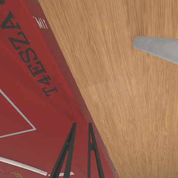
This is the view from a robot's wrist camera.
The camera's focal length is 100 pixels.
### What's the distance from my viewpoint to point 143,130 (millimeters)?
About 1265 millimeters.

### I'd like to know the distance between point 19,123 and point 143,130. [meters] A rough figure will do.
Roughly 1.47 meters.

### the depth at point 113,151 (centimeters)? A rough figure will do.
Around 153 centimeters.

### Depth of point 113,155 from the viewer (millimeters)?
Somewhere near 1585 millimeters.

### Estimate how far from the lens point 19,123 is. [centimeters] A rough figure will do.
It's 13 centimeters away.

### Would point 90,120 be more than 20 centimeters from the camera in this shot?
no

